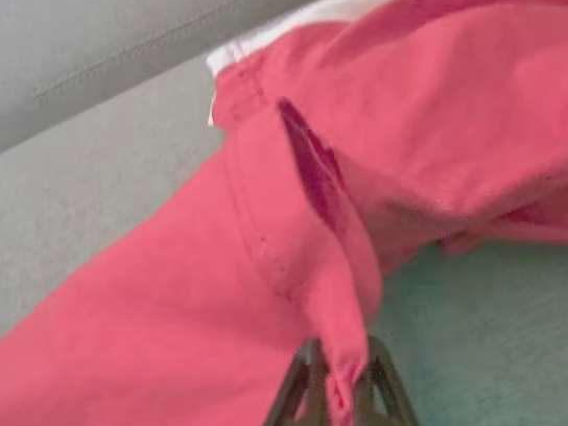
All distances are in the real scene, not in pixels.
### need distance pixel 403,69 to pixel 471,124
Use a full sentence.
The straight-line distance between pixel 403,69 and pixel 471,124 is 3.7 centimeters.

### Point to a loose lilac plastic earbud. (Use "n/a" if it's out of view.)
n/a

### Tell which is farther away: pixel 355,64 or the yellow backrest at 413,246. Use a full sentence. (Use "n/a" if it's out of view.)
n/a

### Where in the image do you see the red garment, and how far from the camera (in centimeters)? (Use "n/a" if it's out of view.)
104,367, 15.7 centimeters

